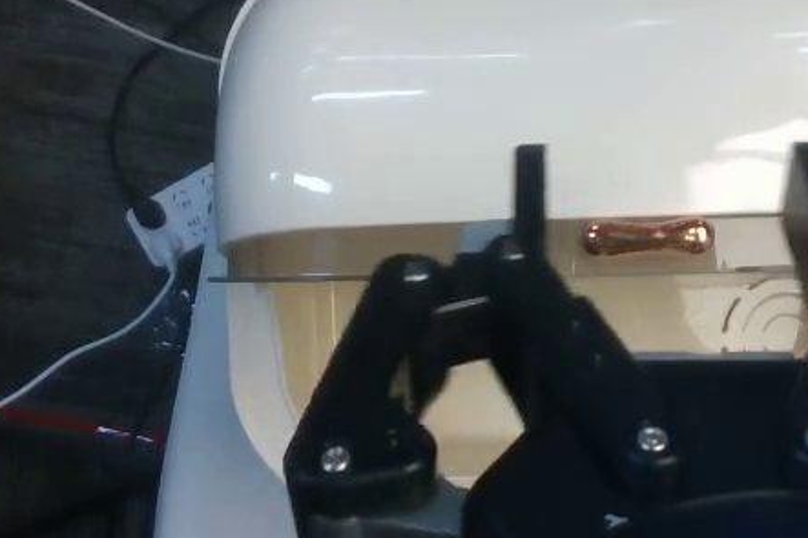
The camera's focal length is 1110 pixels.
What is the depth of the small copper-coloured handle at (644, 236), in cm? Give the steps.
True size ≈ 4.4 cm
Opposite edges: (582, 236), (714, 236)
Size in the image = 714 − 582 = 132 px
Distance = focal length × true size / size in the image = 1110 × 4.4 / 132 = 37.0 cm
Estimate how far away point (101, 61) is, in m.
1.483
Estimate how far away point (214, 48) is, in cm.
145.7
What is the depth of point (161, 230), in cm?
145.3
